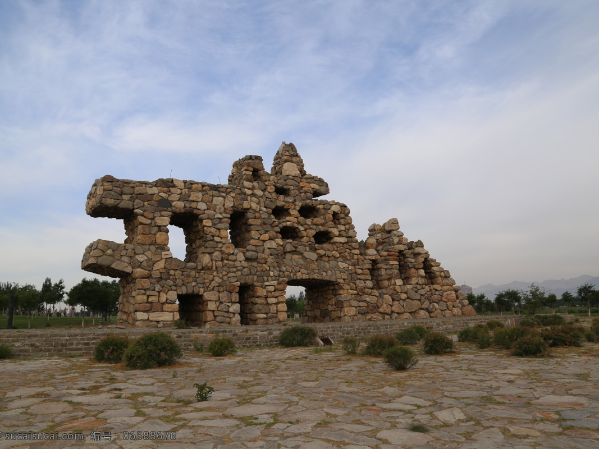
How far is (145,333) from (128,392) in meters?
4.48

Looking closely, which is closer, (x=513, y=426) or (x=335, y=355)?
(x=513, y=426)

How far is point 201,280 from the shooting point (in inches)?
548

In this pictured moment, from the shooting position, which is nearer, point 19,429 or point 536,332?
point 19,429

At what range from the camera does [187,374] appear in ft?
22.7

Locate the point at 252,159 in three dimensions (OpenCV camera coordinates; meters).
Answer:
(-1.84, -2.53, 16.39)

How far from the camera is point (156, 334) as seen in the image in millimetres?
8290

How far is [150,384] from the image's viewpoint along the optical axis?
19.9 feet

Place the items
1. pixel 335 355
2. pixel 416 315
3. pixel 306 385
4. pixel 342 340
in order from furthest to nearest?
pixel 416 315 → pixel 342 340 → pixel 335 355 → pixel 306 385

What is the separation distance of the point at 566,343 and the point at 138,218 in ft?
40.6

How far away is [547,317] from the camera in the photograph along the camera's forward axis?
17956mm

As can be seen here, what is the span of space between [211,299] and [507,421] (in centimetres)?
1085

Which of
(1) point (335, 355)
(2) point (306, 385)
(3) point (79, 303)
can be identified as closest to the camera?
(2) point (306, 385)

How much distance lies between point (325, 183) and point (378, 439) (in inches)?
583

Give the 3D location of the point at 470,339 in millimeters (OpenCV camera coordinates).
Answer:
(4982, 3359, 12505)

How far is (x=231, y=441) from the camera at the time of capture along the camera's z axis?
3.63 metres

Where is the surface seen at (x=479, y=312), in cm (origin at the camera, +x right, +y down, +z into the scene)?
(1899, 931, 4531)

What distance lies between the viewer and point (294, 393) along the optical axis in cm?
554

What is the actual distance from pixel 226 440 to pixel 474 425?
93.0 inches

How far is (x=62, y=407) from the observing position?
4622 mm

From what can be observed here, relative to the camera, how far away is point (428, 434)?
12.7 feet

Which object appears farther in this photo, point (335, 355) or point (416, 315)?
point (416, 315)

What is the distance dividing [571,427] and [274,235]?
12367 mm
